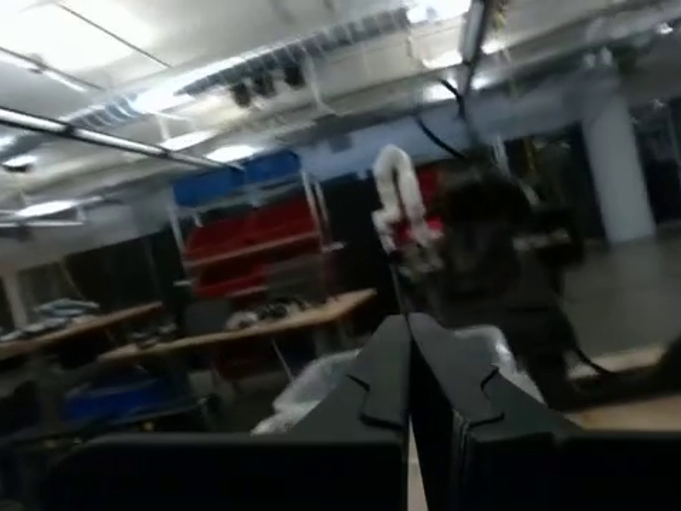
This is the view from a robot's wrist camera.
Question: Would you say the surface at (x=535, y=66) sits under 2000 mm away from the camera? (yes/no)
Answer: No.

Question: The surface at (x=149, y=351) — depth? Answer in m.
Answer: 2.788 m.

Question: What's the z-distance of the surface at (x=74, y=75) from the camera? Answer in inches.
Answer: 148.6 in.

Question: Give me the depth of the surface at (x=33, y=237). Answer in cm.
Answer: 440.0 cm.

